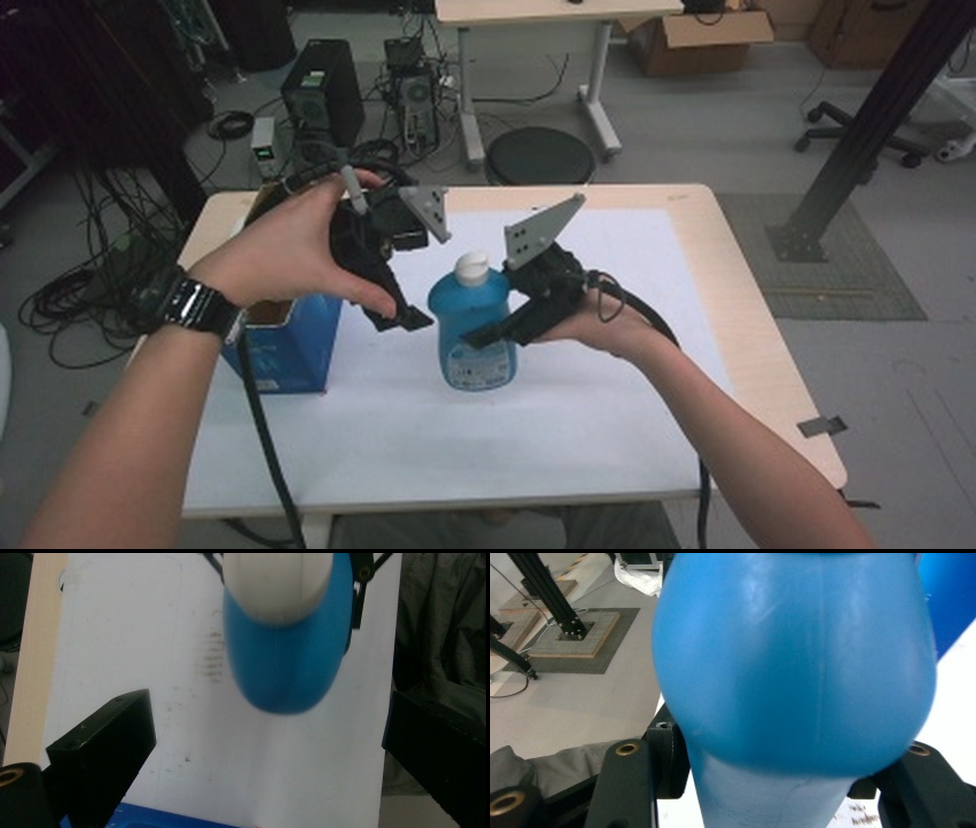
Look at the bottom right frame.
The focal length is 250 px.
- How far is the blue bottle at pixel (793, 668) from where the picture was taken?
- The camera is 4.6 cm from the blue bottle at pixel (793, 668).
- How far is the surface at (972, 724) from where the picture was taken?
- The camera is 29.0 cm from the surface at (972, 724).
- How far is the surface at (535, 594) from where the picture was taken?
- The camera is 178.2 cm from the surface at (535, 594).
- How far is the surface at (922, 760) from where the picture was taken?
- The camera is 6.7 cm from the surface at (922, 760).
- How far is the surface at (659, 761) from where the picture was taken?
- The camera is 7.6 cm from the surface at (659, 761).
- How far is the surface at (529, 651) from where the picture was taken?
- The camera is 145.5 cm from the surface at (529, 651).
